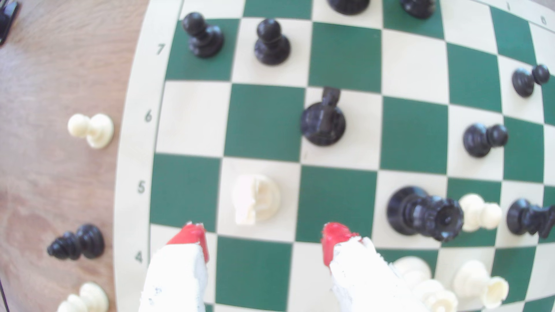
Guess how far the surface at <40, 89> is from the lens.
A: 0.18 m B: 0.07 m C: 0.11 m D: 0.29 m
A

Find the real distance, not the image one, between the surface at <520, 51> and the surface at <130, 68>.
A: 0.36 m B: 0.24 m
B

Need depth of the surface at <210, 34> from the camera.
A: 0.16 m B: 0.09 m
A

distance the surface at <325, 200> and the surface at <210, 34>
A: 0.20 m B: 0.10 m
B

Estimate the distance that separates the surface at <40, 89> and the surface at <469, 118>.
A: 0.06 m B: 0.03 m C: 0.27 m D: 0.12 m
C

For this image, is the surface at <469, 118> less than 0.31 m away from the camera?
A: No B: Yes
B

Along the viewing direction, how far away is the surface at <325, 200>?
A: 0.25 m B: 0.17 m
B

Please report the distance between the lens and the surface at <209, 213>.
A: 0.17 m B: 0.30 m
A

